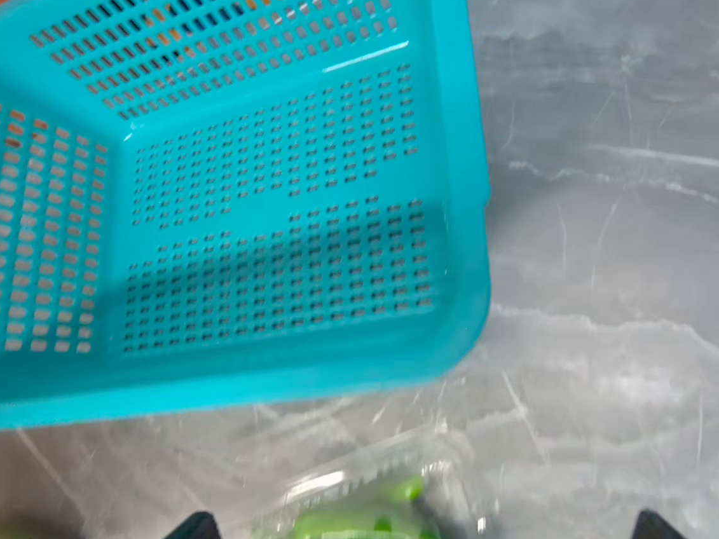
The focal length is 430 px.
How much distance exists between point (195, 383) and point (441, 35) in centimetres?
17.8

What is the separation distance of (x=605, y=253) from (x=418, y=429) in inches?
5.83

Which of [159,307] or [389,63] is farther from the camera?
[159,307]

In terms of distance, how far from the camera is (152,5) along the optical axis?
1.037 ft

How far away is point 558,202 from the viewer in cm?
24.9

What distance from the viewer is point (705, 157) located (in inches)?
8.59

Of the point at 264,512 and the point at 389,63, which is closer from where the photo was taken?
the point at 264,512

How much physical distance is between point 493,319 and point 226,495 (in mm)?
214

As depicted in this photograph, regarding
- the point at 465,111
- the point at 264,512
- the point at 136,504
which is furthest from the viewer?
the point at 136,504

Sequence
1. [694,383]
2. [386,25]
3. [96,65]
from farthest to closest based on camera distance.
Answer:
1. [96,65]
2. [386,25]
3. [694,383]

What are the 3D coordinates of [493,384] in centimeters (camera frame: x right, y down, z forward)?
(8.0, 6.4, 24.2)

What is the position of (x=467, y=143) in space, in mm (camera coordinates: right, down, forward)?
(44, -47, 170)

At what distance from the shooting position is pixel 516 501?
22.3 centimetres

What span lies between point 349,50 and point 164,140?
0.596 ft

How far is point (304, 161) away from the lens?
13.24 inches

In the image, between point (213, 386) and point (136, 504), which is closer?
point (213, 386)

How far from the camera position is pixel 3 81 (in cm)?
35.5

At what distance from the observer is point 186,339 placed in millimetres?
345

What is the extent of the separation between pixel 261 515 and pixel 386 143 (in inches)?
9.91

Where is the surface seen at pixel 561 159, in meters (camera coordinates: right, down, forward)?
(0.126, -0.064, 0.254)

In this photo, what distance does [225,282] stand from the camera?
345 millimetres

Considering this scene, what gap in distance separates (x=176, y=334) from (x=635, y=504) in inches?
12.76

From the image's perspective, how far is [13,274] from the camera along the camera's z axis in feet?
1.120
